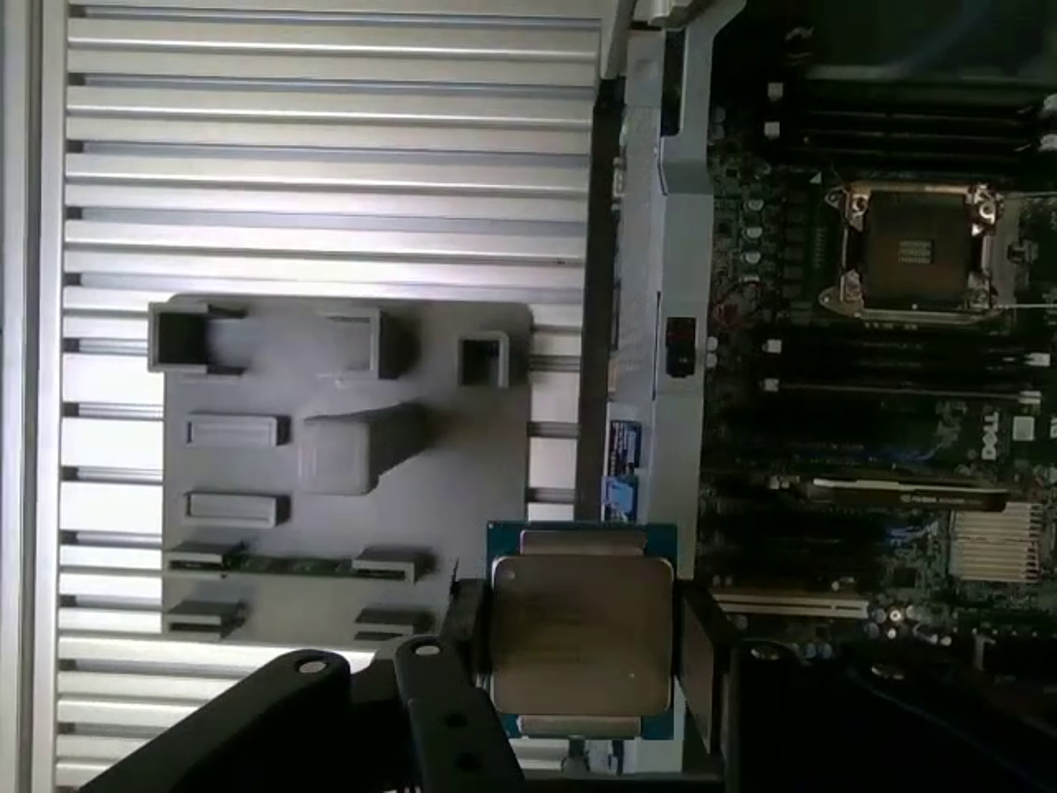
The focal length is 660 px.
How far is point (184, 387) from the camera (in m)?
0.387
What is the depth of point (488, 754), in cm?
8.1
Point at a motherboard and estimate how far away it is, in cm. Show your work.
Pixel: (879, 445)
Opposite edges: (876, 640), (893, 85)
Span in the image = sqrt((893 - 876)**2 + (640 - 85)**2) = 555 px
True span ~ 30.7 cm
Depth = focal length * true span / span in the image = 660 * 30.7 / 555 = 36.5 cm
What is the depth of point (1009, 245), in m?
0.355
